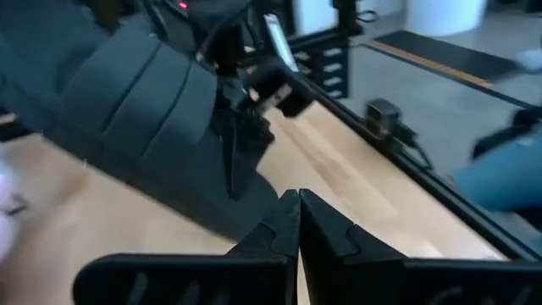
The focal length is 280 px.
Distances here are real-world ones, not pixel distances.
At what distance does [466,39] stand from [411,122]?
1.63 meters

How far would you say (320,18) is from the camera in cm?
78.8

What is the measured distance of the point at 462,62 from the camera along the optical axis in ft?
8.04

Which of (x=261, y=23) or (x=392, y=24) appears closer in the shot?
(x=261, y=23)

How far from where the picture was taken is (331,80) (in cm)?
82.5

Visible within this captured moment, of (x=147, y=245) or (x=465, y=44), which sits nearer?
(x=147, y=245)

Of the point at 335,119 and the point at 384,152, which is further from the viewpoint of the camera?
the point at 335,119

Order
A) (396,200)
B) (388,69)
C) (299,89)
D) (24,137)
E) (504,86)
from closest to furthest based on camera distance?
(299,89)
(396,200)
(24,137)
(504,86)
(388,69)

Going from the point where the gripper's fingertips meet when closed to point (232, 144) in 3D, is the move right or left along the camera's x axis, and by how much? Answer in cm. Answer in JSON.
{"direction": "left", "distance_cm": 4.6}

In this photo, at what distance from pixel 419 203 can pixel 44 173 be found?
0.60 meters

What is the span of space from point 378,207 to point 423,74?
8.243 ft

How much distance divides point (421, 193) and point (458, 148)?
1574 mm

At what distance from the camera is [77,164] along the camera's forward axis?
0.49 meters

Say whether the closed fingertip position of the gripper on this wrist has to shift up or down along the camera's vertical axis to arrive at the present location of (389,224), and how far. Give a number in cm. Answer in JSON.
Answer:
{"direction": "down", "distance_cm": 5.4}

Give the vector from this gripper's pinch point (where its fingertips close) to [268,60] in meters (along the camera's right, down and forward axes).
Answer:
(-0.014, -0.102, 0.129)

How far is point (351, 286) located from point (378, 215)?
0.28 m

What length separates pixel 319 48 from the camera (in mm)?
760

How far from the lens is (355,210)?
0.32m

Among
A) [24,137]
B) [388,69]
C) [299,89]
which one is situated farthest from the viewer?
[388,69]

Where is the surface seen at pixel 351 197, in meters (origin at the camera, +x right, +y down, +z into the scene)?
(0.095, 0.050, 0.331)

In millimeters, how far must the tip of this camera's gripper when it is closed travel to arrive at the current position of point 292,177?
267

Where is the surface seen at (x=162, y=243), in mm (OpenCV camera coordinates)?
(-131, 103, 323)

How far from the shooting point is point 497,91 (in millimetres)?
2007

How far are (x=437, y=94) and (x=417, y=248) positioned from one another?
2.22 metres

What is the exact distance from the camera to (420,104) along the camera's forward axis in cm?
201.7

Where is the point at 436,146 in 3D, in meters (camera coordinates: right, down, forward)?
(0.985, -0.060, 1.646)

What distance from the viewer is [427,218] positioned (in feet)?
0.96
